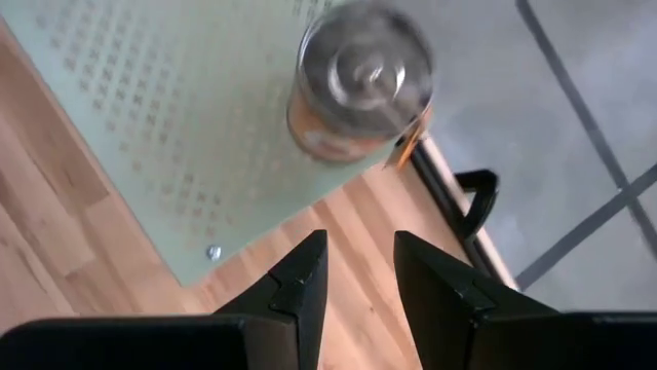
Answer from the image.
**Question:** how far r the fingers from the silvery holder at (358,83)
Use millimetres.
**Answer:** That's about 96 millimetres.

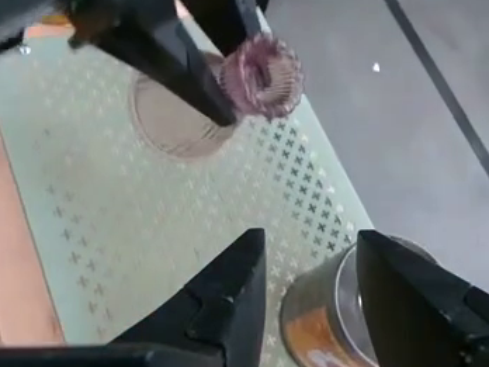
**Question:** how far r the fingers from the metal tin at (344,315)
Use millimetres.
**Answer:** That's about 137 millimetres.

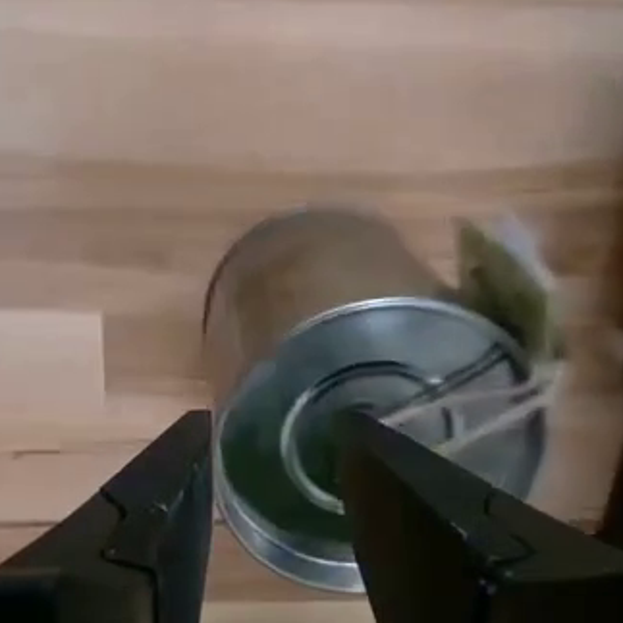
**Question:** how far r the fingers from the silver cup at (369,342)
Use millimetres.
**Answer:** That's about 30 millimetres.

